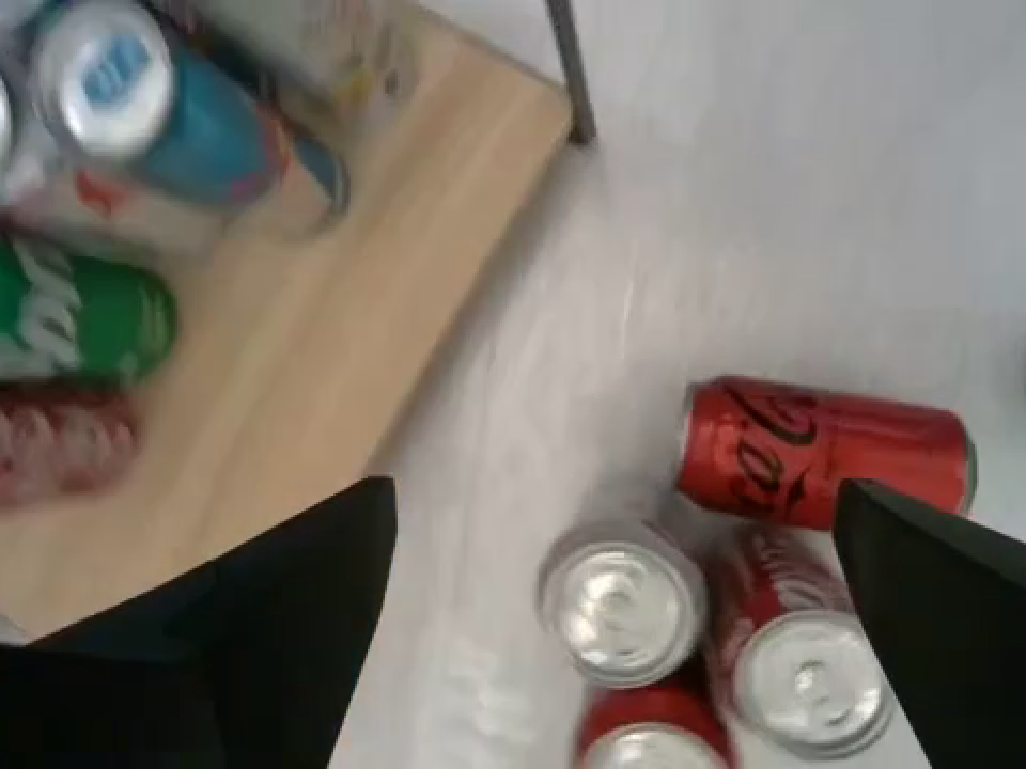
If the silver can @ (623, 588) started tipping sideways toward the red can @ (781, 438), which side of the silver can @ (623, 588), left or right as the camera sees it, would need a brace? right
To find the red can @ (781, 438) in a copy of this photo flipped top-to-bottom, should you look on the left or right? right
